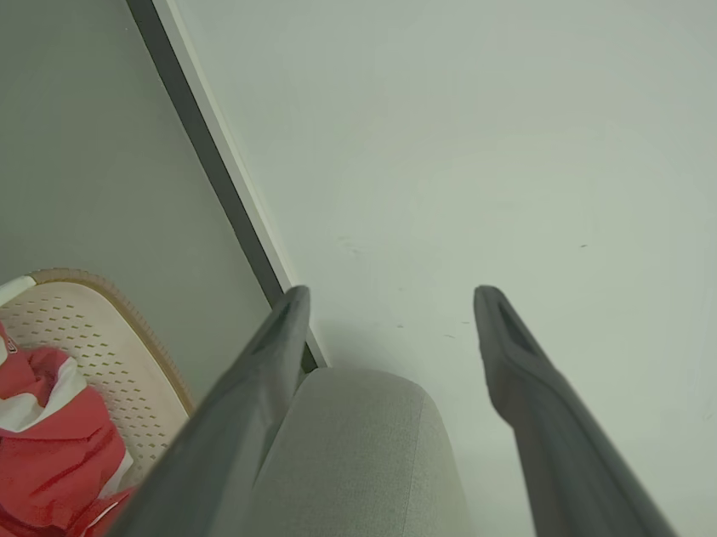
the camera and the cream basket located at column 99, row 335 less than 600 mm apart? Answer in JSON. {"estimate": true}
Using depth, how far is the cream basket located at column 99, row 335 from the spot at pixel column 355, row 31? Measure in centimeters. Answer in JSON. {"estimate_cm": 44.8}
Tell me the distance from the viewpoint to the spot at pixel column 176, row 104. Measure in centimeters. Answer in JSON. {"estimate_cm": 61.2}
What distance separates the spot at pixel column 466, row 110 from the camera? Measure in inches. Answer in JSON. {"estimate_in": 21.4}
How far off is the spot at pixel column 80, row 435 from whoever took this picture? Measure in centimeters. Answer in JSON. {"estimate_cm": 40.2}
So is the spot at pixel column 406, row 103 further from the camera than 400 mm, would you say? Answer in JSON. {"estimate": true}
